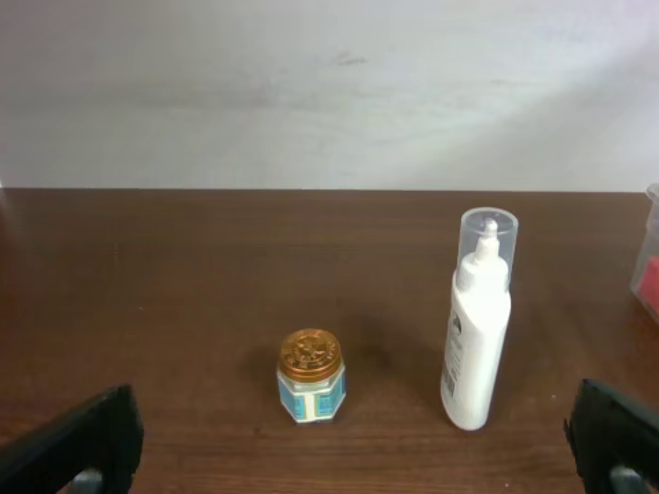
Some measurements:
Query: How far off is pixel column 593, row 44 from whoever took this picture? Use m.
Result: About 0.507 m.
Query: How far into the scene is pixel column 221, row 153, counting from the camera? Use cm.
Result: I'd say 63.0 cm.
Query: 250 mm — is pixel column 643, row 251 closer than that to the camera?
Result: No.
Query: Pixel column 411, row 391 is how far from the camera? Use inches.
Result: Depth: 12.3 in.
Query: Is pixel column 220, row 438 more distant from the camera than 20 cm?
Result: Yes.
